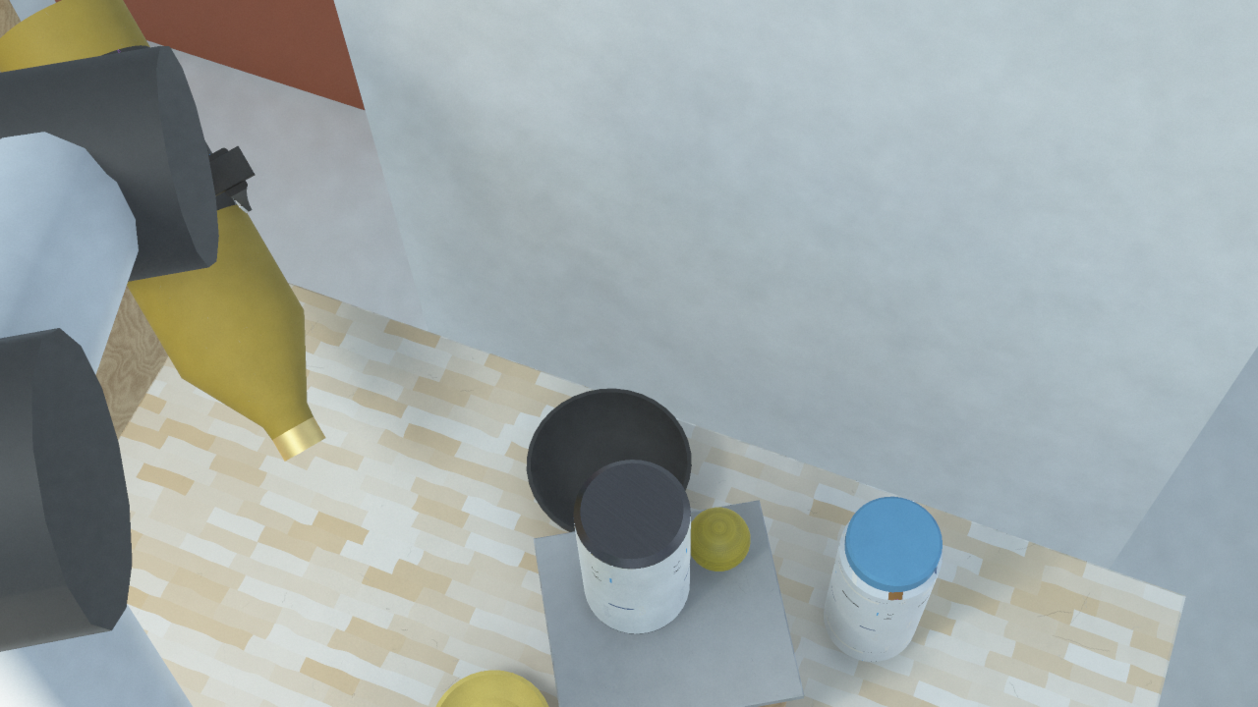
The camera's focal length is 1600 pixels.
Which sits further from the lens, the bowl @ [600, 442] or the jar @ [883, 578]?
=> the bowl
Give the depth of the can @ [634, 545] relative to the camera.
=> about 885 mm
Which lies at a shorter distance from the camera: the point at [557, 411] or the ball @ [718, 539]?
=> the ball @ [718, 539]
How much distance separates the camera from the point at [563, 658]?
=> about 981 mm
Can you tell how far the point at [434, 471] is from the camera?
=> about 1162 mm
